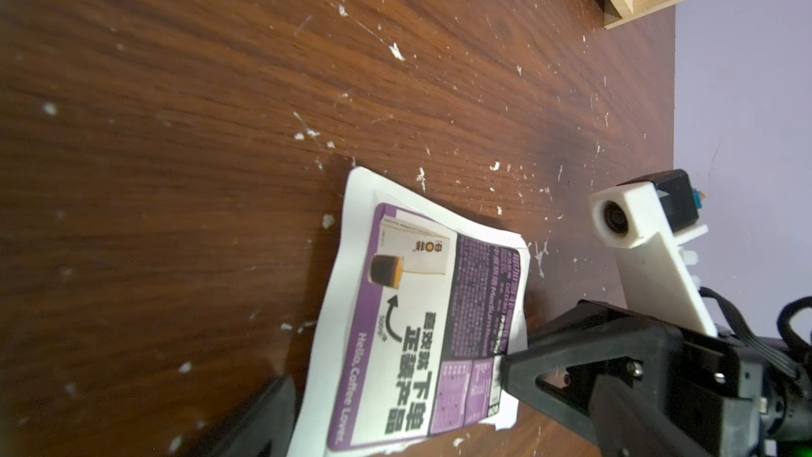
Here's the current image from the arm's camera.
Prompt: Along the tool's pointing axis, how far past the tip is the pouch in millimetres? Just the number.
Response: 24

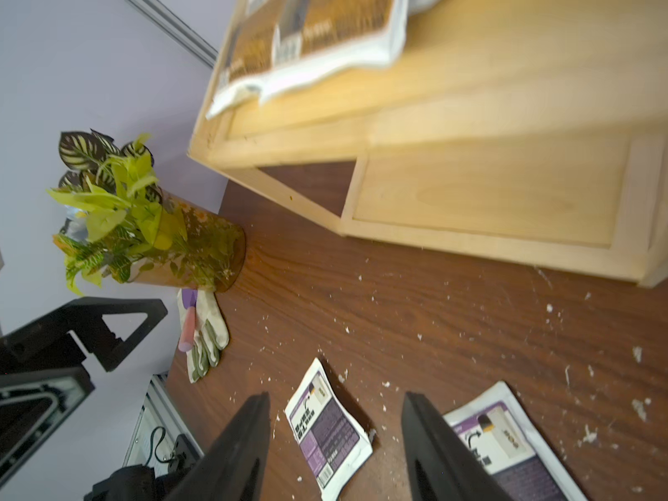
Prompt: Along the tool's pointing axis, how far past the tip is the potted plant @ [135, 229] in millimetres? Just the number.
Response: 328

